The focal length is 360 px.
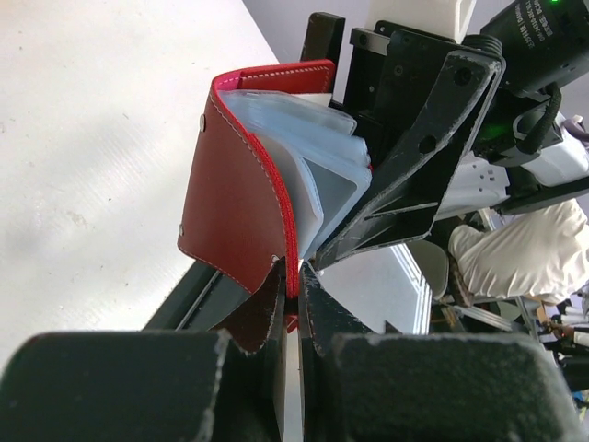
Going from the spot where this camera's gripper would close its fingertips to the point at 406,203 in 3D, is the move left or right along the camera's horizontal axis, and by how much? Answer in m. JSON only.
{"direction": "right", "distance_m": 0.061}

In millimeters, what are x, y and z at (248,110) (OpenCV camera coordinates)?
(-18, -44, 138)

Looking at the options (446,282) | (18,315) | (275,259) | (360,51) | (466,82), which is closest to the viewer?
(275,259)

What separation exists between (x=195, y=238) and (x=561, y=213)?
179.6cm

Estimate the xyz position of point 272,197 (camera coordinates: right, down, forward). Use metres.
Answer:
(-0.008, -0.010, 0.130)

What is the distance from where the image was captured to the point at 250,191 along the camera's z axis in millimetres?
137

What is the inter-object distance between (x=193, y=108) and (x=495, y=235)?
1707 millimetres

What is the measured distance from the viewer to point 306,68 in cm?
16.7

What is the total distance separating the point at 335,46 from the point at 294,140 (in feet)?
0.34

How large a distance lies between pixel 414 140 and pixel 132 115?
336mm

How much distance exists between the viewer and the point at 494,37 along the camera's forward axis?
0.699ft

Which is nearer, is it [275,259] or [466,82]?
[275,259]

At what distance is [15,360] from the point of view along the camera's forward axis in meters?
0.03

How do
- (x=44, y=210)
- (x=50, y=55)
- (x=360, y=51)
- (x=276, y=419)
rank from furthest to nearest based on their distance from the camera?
1. (x=50, y=55)
2. (x=44, y=210)
3. (x=360, y=51)
4. (x=276, y=419)

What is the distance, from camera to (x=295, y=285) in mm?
114

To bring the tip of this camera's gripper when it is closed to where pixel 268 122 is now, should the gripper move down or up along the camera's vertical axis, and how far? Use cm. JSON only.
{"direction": "up", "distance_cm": 5.8}

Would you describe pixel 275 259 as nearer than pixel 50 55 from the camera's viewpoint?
Yes

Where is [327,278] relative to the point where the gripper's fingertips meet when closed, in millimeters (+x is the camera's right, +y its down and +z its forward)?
(55, 72, 473)

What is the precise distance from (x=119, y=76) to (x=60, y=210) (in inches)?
6.75

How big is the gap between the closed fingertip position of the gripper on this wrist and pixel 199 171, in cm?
5.6

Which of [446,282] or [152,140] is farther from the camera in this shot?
[446,282]

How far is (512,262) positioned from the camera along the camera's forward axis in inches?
66.11

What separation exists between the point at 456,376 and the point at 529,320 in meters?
3.12

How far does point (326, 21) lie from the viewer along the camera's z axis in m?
0.21

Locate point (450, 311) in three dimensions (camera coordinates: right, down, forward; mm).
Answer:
(1242, 683, 2894)

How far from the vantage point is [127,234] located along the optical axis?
0.36 m

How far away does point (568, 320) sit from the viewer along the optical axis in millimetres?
2705
